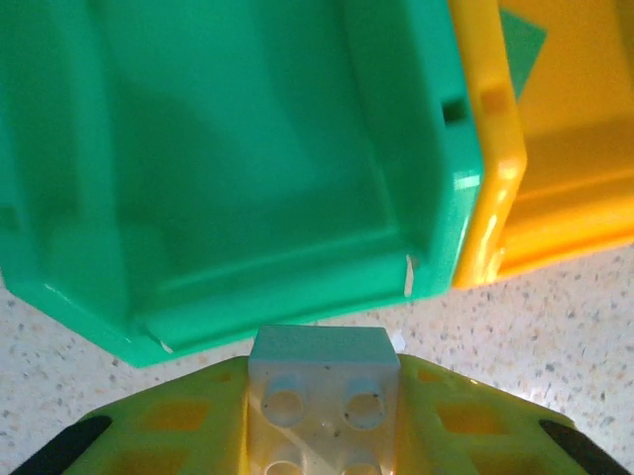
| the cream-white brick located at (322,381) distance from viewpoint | 3.2 inches. |
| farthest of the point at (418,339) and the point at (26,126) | The point at (418,339). |
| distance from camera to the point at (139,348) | 5.2 inches. |
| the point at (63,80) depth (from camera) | 4.8 inches. |
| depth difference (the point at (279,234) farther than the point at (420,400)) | 4.0 inches. |
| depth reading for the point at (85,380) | 6.8 inches. |
